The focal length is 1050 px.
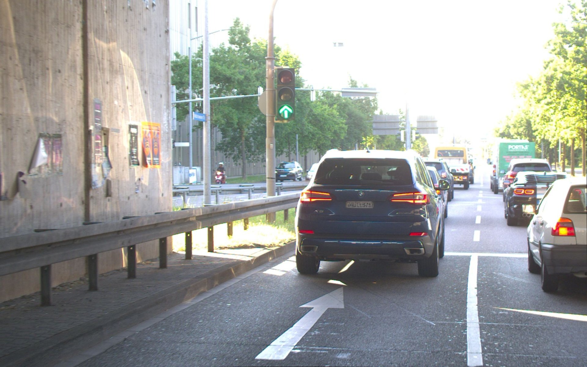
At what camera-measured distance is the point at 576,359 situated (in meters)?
8.59

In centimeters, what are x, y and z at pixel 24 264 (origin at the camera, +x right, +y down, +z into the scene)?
(-219, 69, 859)

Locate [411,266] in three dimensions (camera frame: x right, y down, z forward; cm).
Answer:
(160, 116, 1401)

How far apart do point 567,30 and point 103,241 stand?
60.2m

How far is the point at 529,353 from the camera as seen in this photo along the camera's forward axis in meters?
8.75

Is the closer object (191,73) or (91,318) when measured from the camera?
(91,318)

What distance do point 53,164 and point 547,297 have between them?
5970 mm

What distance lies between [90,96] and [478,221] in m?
17.0

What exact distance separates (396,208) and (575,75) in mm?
56229

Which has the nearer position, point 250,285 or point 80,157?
point 80,157

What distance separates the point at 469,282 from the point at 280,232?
5.97m

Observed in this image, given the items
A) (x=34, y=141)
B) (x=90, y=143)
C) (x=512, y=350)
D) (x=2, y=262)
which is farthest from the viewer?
(x=90, y=143)

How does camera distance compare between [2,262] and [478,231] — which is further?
[478,231]

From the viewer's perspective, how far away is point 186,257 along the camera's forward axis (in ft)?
52.1

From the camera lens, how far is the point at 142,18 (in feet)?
48.0

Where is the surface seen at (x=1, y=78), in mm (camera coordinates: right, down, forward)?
(-2814, -978, 10158)

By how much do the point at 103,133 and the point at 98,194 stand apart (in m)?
0.77

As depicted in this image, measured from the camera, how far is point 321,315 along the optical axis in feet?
35.4

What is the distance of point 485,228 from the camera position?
83.0 ft

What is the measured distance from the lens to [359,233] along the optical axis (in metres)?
13.5

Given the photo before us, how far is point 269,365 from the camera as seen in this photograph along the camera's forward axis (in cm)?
818

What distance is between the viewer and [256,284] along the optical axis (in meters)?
13.6

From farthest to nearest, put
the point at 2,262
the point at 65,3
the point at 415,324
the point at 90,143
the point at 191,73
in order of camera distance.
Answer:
1. the point at 191,73
2. the point at 90,143
3. the point at 65,3
4. the point at 415,324
5. the point at 2,262
